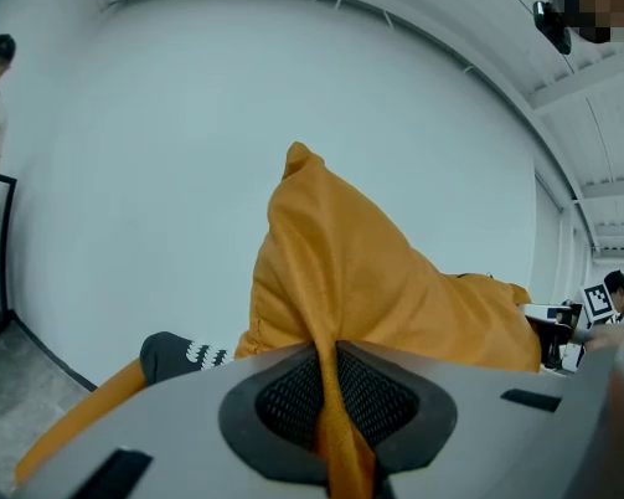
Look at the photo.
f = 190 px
The scene depth at the surface at (171, 232) is 21.1 inches.
The distance from the camera to the surface at (240, 111) comes out to 22.2 inches.
The Euclidean distance from the surface at (417, 127) to the surface at (223, 101) measures 31.5 inches.
Taking depth into account, the surface at (205, 164) and the surface at (240, 111) are 9.1 inches apart.
The direct distance between the surface at (474, 171) and the surface at (222, 337) works out to 52.7 inches.
Between the surface at (417, 127) and the surface at (205, 164), the one that comes first in depth is the surface at (205, 164).
The camera is separated from the surface at (223, 101) by 21.7 inches.
